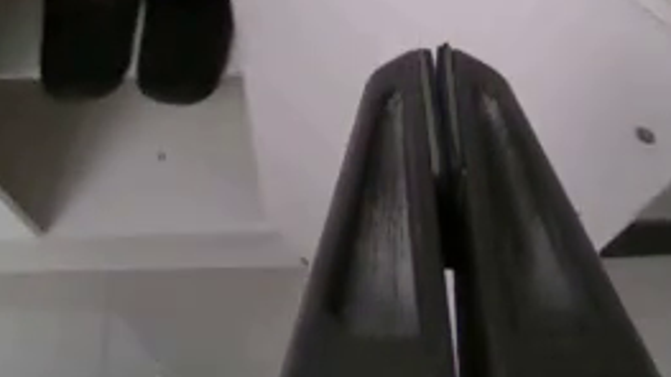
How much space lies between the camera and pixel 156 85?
0.773 metres

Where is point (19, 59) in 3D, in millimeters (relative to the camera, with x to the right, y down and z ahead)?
(-296, -122, 789)

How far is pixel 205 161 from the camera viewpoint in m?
1.009

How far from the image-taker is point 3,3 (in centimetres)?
81.0

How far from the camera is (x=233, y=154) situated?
1.008 meters

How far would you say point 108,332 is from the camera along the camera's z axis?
1.046 meters

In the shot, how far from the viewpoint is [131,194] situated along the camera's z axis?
0.989 meters

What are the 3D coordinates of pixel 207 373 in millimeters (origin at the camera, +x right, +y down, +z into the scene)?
(-154, 222, 1043)

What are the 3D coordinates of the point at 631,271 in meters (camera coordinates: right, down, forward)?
(0.400, 0.111, 1.122)

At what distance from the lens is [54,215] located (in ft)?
3.211

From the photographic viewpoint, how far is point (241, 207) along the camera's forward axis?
0.996m

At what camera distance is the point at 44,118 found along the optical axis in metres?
1.037
